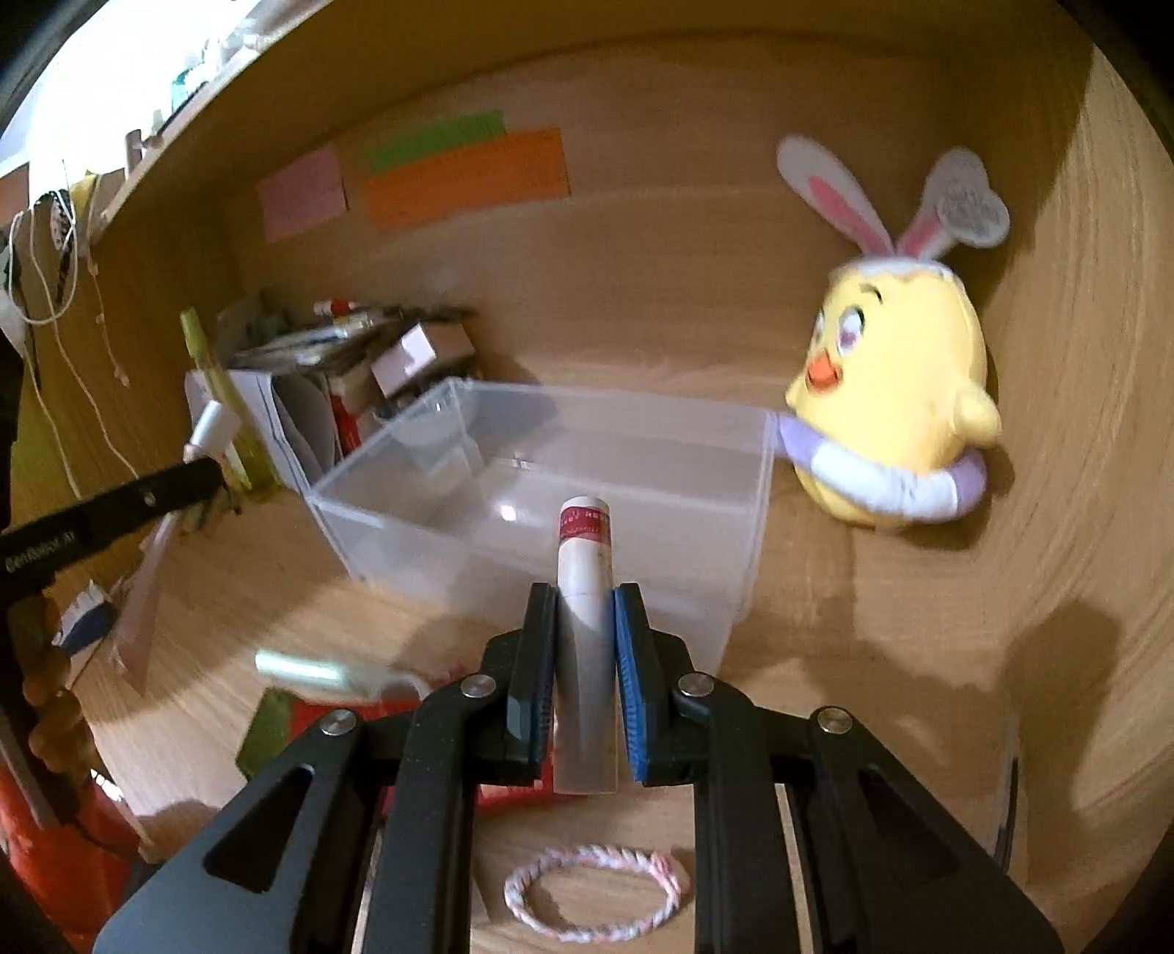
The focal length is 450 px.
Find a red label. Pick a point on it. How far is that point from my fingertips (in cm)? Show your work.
Where the fingertips would meet: pixel (582, 612), depth ≈ 12.9 cm
Red label: pixel (585, 525), depth ≈ 13.0 cm
Forward = object depth - fingertip depth = 13.0 - 12.9 = 0.1 cm
Right of the fingertips ≈ 0.1 cm
Down from the fingertips ≈ -2.6 cm
Straight-line distance = sqrt(forward^2 + right^2 + down^2) = sqrt(0.1^2 + 0.1^2 + (-2.6)^2) = 2.6 cm
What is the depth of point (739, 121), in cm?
24.1
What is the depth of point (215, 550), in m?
0.35
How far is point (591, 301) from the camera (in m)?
0.37
